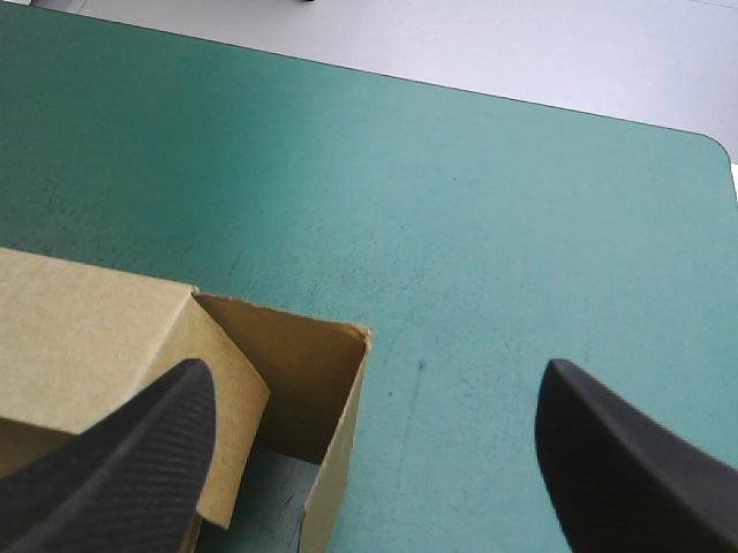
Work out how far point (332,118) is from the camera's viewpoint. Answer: 648 mm
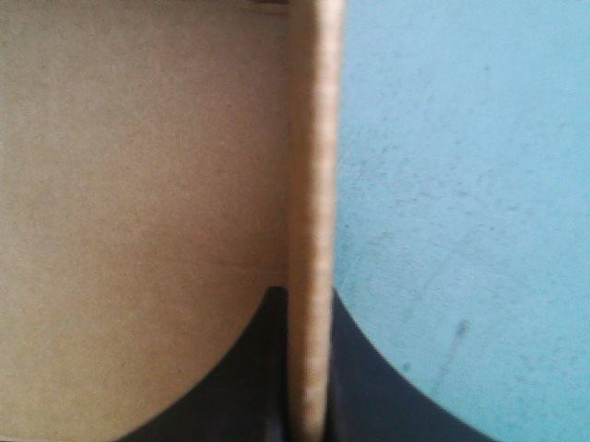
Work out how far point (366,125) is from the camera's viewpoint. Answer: 252 mm
